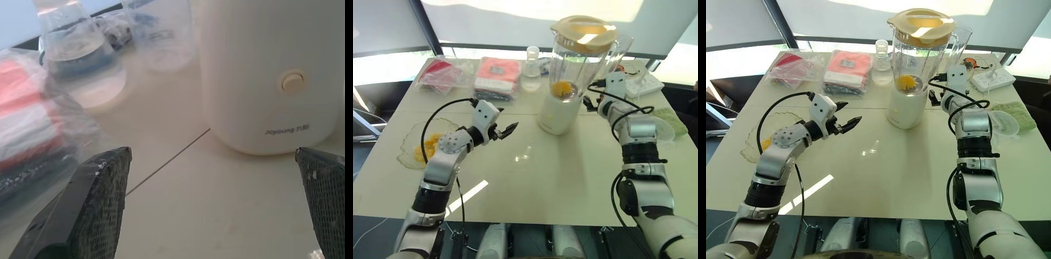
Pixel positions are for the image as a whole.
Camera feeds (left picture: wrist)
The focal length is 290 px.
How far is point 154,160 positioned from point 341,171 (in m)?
0.243

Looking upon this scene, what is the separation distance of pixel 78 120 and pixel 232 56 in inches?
6.39

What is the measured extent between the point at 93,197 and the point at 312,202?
0.217 feet

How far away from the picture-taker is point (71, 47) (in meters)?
0.342

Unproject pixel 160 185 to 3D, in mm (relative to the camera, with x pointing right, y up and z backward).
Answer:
(-11, -54, -281)

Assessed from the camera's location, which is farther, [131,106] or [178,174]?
[131,106]

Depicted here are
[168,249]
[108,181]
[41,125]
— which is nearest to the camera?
[108,181]

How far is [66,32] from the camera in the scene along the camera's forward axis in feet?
1.093

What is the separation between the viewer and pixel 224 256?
21.5cm

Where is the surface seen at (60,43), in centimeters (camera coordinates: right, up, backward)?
(-12.7, 9.8, -33.5)

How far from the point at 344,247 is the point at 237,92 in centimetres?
18.6

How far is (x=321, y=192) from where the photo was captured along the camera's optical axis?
8.3 cm

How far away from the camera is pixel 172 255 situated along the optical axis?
0.224m

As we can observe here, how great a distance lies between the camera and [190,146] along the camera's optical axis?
313mm

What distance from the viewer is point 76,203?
65mm

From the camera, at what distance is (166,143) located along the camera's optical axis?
32.5 cm

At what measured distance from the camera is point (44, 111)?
30.1cm

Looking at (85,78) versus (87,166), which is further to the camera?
(85,78)

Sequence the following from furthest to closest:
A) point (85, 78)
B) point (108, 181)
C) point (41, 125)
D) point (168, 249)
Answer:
point (85, 78)
point (41, 125)
point (168, 249)
point (108, 181)

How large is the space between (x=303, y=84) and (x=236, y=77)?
0.177 feet

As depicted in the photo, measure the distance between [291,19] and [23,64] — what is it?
0.344m

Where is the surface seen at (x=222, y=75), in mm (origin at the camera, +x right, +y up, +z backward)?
(42, 46, -246)

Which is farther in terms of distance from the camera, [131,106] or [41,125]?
[131,106]
